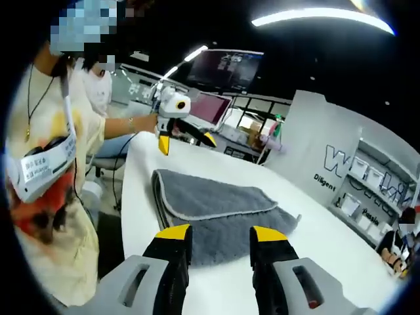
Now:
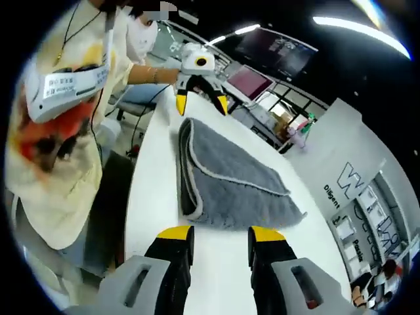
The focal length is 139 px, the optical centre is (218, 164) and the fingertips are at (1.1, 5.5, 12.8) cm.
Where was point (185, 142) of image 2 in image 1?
[159, 196]
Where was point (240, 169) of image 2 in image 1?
[219, 203]
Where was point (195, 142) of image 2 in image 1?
[168, 193]
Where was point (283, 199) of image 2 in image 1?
[272, 212]
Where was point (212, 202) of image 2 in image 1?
[197, 245]
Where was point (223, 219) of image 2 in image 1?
[212, 257]
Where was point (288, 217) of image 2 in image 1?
[281, 228]
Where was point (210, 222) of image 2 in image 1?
[200, 263]
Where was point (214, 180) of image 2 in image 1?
[195, 223]
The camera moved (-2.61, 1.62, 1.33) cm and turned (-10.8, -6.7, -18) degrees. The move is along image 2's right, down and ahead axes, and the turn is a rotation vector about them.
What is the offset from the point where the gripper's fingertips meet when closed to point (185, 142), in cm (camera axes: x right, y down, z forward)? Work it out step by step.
Match in image 1: (159, 196)
Lens distortion: too large to triangulate
Depth ≈ 21.9 cm
Right of the camera = (x - centre x) · depth / focal length = (185 - 218) · 21.9 / 139 = -5.2 cm
Down from the camera = (y - centre y) · depth / focal length = (142 - 164) · 21.9 / 139 = -3.5 cm
From the fingertips = (right, down, depth) - fingertips = (-5.2, -3.5, 21.9) - (1.1, 5.5, 12.8) = (-6.3, -9.0, 9.1) cm
Would the fingertips close on that exact spot? no
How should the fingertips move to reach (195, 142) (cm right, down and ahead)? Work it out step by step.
Match in image 1: (168, 193)
Lens distortion: too large to triangulate
Depth ≈ 22.7 cm
Right of the camera = (x - centre x) · depth / focal length = (195 - 218) · 22.7 / 139 = -3.8 cm
Down from the camera = (y - centre y) · depth / focal length = (142 - 164) · 22.7 / 139 = -3.6 cm
From the fingertips = (right, down, depth) - fingertips = (-3.8, -3.6, 22.7) - (1.1, 5.5, 12.8) = (-4.9, -9.1, 9.9) cm
Would the fingertips close on that exact spot? no
